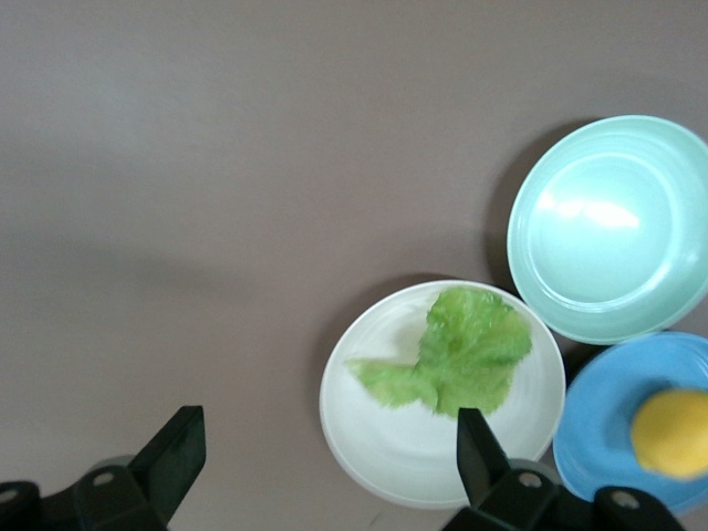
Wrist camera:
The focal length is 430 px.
Measured from the camera, the closer of the spot at (214,313) and the spot at (632,513) is the spot at (632,513).
Straight-line distance, the spot at (264,304) to the spot at (470,120): 0.245m.
The z-distance from the camera to the spot at (139,227) is 0.374m.
In camera coordinates, the spot at (264,304) has a depth of 0.393m.
From the lens, the spot at (470,347) is about 0.391m away.
From where the picture was taken, the spot at (281,34) is about 0.349m away.
